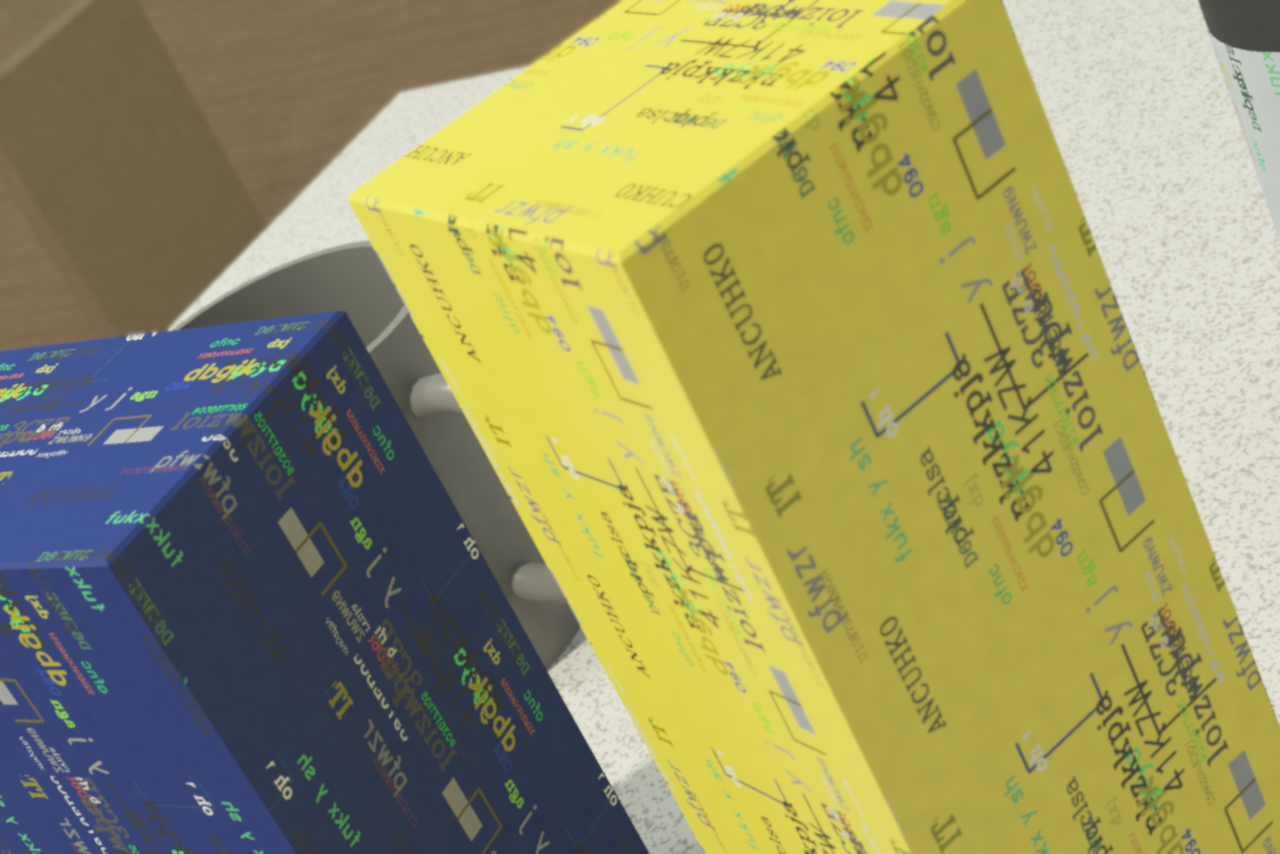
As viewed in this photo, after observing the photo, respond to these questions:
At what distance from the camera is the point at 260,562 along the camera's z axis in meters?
0.387

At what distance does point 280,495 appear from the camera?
1.284 ft

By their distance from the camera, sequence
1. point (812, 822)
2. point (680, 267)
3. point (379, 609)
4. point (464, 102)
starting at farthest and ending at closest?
point (464, 102)
point (379, 609)
point (812, 822)
point (680, 267)

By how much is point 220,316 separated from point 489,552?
103 millimetres

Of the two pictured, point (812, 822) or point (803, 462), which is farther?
point (812, 822)

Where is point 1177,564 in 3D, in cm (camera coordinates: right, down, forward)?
(7.3, 1.9, 32.7)

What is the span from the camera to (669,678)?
0.339 meters

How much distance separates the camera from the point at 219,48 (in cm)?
427.6

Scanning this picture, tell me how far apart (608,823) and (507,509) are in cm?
15.6

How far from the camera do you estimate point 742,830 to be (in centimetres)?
35.5

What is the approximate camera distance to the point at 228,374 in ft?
1.320

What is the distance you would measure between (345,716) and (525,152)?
13.0 cm

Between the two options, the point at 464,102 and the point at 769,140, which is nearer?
the point at 769,140

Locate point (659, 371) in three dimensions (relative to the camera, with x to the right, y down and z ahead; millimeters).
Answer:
(2, -6, 277)

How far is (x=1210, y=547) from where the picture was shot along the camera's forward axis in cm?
33.0

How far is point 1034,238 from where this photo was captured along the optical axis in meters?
0.301

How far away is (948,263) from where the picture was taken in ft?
0.965

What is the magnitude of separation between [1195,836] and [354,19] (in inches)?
151.50

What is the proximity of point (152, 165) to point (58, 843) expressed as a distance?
2.761 m

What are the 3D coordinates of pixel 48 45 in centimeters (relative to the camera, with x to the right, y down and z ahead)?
(-73.0, -47.1, 298.2)

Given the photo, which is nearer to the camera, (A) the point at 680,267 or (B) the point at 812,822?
(A) the point at 680,267

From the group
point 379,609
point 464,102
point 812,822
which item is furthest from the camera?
point 464,102

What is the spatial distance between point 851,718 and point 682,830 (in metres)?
0.239
